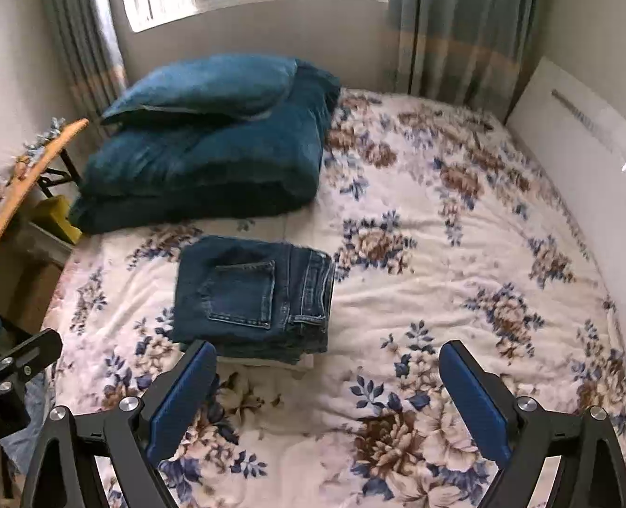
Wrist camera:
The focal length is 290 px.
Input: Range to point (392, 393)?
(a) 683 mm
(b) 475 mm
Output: b
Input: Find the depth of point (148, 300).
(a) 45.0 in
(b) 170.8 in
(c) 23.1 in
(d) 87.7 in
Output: c
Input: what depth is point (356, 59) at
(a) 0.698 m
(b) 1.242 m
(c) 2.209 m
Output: b
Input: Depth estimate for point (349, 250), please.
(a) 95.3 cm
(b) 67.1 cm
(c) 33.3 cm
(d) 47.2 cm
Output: b
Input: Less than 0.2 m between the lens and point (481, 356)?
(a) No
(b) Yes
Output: a
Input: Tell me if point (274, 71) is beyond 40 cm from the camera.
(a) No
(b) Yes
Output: b
